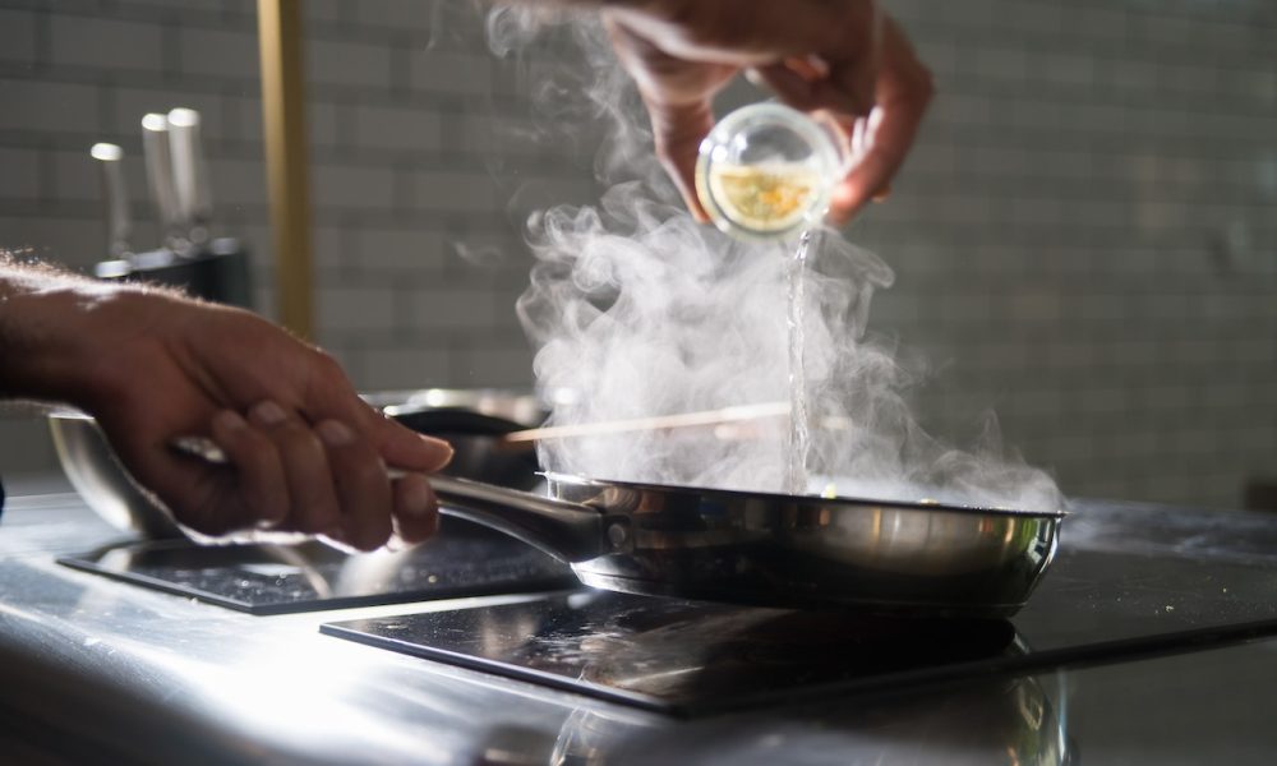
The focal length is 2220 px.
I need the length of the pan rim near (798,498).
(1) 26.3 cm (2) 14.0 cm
1
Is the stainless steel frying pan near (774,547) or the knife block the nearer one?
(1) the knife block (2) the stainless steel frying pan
2
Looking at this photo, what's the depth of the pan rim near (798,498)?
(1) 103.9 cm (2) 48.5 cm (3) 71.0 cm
1
